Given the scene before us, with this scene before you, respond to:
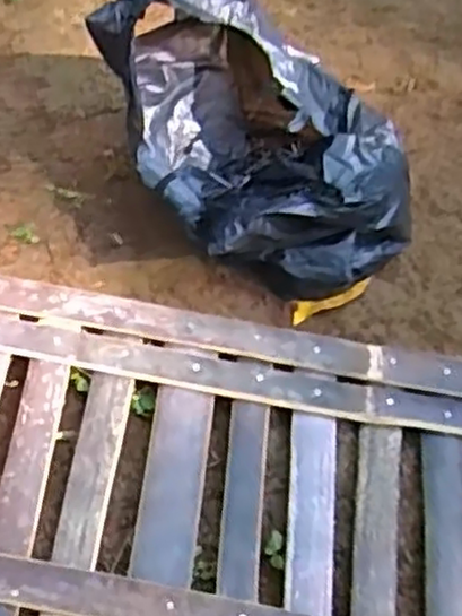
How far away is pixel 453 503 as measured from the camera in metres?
0.528

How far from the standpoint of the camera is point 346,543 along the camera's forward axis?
1.677 feet

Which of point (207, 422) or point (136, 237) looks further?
point (136, 237)

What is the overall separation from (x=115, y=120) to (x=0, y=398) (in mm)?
242

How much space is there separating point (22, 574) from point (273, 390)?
195 mm

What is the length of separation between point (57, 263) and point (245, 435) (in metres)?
0.177

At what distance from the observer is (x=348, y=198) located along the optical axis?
50.1 cm

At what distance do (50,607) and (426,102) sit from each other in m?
0.493

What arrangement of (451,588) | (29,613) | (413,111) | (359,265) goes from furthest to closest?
1. (413,111)
2. (359,265)
3. (451,588)
4. (29,613)

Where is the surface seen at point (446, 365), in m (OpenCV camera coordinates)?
(0.139, 0.039, 0.563)

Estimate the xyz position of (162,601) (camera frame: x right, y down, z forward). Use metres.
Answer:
(-0.039, 0.165, 0.448)

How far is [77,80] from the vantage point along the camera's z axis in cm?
63.8

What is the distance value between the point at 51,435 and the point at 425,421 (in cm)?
23.7

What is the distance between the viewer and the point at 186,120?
0.580 metres

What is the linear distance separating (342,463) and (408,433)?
0.048m

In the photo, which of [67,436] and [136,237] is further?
[136,237]

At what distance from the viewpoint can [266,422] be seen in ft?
1.736

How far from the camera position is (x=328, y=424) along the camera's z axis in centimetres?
53.1

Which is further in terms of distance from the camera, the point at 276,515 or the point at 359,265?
the point at 359,265

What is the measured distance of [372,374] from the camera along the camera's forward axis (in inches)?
21.51

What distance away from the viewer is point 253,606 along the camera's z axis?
462 mm

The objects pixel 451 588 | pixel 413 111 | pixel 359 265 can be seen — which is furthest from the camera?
pixel 413 111

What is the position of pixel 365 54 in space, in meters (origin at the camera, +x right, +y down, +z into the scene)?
(0.107, -0.207, 0.715)
